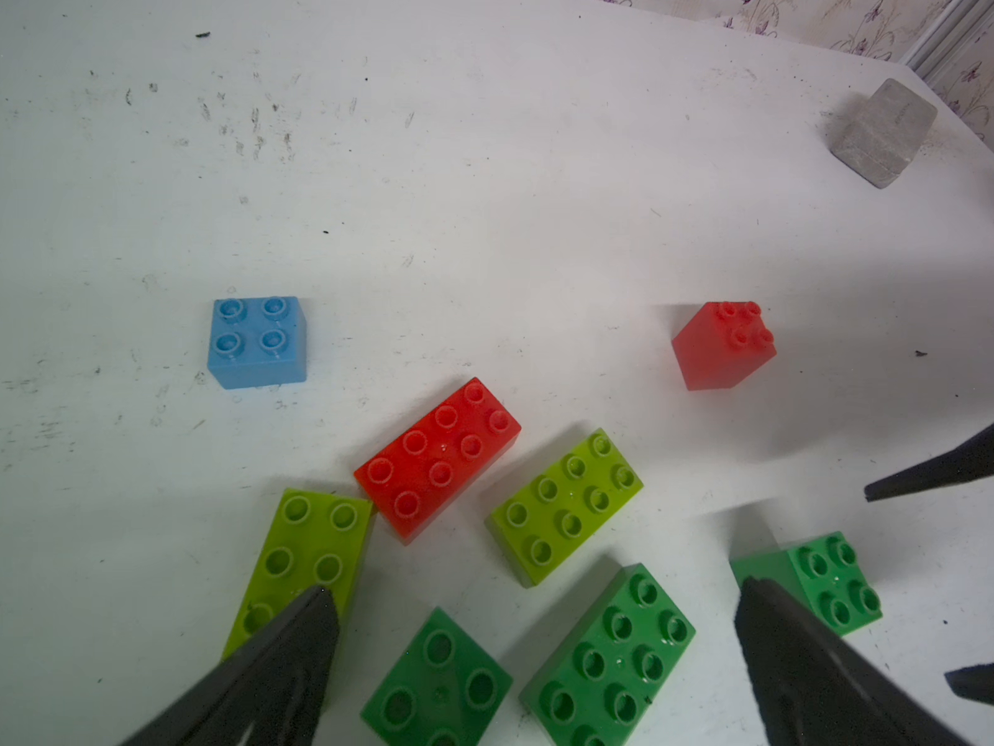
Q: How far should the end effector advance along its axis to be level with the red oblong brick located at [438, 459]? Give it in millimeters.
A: Approximately 75 mm.
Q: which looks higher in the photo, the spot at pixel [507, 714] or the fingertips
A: The fingertips are higher in the photo.
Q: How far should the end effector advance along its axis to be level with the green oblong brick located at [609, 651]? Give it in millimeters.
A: Approximately 32 mm.
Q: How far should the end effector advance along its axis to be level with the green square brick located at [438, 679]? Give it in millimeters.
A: Approximately 9 mm.
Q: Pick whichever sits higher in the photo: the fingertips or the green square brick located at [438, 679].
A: The fingertips are higher in the photo.
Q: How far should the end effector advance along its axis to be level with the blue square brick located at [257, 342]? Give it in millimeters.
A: Approximately 97 mm.
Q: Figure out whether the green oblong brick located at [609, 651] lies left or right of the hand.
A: Right!
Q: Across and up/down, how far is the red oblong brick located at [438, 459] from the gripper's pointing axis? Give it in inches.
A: It's 1.7 in to the left and 0.8 in down.
